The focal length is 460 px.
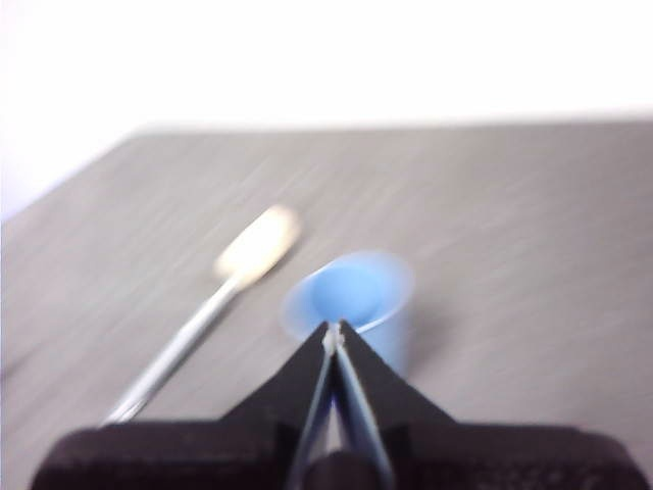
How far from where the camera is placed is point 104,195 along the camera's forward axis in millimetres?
809

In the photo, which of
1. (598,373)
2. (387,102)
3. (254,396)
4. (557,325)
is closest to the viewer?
(254,396)

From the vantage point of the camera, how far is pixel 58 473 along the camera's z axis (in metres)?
0.042

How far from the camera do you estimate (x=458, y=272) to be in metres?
0.488

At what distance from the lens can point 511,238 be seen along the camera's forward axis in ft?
1.676

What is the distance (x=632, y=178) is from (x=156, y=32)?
2.810 ft

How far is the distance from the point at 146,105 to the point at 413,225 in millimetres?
752

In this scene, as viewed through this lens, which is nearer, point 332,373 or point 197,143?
point 332,373

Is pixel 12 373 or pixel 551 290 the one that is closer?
pixel 551 290

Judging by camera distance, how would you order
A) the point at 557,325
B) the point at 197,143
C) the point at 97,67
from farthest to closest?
the point at 97,67
the point at 197,143
the point at 557,325

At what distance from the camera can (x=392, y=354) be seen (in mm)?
371

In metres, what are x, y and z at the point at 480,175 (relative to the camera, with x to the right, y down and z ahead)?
(0.195, -0.092, 0.618)

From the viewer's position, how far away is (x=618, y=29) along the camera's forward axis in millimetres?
602

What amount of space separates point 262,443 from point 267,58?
2.901 ft

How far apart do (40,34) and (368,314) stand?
3.067ft

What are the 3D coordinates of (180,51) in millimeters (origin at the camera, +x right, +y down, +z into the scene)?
(-305, -380, 914)

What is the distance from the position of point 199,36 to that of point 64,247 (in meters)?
0.460

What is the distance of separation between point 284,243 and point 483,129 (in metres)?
0.365

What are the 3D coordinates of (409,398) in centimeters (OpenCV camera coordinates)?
(1.3, 2.7, 8.0)

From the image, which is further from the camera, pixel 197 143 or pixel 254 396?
pixel 197 143

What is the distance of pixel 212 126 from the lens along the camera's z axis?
95.5cm

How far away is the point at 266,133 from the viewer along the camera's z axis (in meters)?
0.867

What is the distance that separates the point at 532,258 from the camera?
481mm
